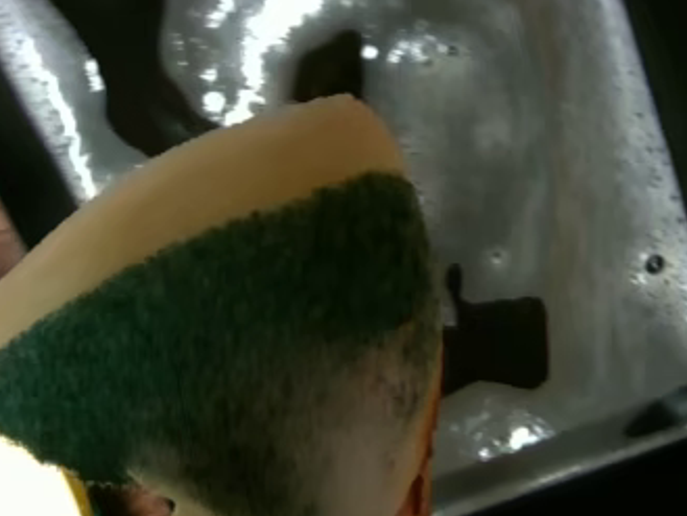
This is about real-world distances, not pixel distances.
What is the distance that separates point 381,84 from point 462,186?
4.0cm

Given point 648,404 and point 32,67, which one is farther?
point 648,404

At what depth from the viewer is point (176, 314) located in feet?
0.229

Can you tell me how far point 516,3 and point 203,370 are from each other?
0.171 metres

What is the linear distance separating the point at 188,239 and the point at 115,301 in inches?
0.40

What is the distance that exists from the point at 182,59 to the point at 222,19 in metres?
0.017

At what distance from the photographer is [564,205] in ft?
0.711

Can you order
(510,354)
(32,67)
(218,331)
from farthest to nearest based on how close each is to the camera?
(510,354)
(32,67)
(218,331)

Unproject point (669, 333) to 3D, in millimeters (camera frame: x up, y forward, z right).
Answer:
(-25, 227, 107)

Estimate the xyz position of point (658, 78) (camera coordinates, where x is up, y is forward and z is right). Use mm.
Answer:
(52, 207, 92)

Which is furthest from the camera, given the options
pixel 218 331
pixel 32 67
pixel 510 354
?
pixel 510 354

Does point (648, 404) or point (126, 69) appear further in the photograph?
point (648, 404)

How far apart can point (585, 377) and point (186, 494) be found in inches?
7.33

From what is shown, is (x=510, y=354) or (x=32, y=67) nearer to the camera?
(x=32, y=67)

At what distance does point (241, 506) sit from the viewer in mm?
72

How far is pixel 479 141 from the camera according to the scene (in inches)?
8.35

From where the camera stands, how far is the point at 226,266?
7.1cm

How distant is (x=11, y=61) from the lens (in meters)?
0.204

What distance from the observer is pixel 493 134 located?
0.694ft

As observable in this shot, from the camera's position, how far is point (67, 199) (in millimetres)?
213

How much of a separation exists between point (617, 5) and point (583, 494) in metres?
0.157

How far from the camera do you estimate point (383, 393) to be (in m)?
0.077

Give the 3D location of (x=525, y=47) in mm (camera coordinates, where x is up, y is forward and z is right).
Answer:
(62, 206, 53)
